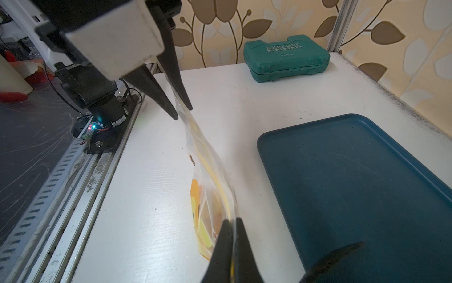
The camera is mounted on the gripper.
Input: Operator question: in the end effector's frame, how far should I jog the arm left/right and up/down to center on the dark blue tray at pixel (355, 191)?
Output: right 20.7cm; down 10.2cm
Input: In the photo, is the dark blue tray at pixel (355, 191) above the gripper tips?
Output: yes
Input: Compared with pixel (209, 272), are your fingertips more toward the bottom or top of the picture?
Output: top
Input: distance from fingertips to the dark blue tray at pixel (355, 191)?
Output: about 26.9cm
